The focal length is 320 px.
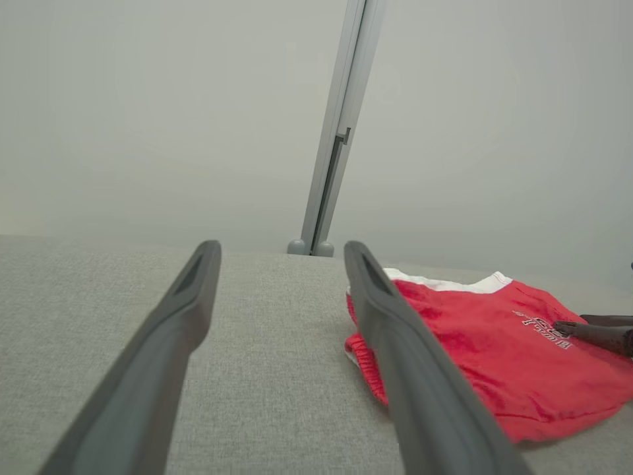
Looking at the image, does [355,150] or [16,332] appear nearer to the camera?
[16,332]

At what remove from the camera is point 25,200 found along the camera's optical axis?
58.9 cm

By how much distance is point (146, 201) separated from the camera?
64.0cm

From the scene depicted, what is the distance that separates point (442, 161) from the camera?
28.56 inches

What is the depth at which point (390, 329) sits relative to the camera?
0.248 feet

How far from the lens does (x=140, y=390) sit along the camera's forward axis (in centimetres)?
5.8

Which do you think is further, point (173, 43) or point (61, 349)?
point (173, 43)

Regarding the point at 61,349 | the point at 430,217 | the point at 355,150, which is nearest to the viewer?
the point at 61,349

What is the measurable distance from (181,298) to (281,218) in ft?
2.111

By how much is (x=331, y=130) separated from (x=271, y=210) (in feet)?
0.689

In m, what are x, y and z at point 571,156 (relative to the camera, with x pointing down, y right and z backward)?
(-0.191, 0.599, -0.777)

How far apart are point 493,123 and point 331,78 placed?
0.369 metres

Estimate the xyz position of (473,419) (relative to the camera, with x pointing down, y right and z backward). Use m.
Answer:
(0.031, 0.027, -0.057)

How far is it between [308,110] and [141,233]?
436 millimetres

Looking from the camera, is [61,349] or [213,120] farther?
[213,120]

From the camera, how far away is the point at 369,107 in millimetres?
644

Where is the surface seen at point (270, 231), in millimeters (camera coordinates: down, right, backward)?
(-15, -105, -726)

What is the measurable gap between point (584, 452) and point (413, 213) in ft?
1.897

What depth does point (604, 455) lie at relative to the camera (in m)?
0.239

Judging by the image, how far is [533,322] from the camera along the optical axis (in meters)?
0.338

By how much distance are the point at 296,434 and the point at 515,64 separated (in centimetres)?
77.4

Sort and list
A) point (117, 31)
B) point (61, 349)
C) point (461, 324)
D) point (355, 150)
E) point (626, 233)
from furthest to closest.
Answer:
point (626, 233) → point (355, 150) → point (117, 31) → point (461, 324) → point (61, 349)

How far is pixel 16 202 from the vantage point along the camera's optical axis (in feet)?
1.929
